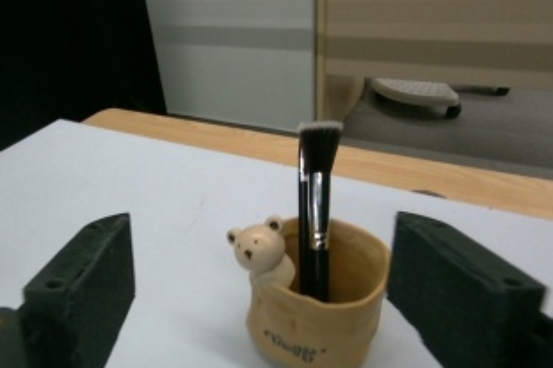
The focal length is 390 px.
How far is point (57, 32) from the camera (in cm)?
136.9
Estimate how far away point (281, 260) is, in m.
0.207
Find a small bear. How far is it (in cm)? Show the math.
Position in the image: (256, 242)
Endpoints: (253, 225), (271, 283)
Apparent span = sqrt((271 - 253)^2 + (283 - 225)^2) = 61 px
Physical span ≈ 3.2 cm
Depth = focal length * physical span / apparent span = 390 * 3.2 / 61 = 20.5 cm
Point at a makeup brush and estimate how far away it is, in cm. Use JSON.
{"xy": [319, 134], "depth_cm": 22.2}
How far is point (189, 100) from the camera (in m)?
1.750
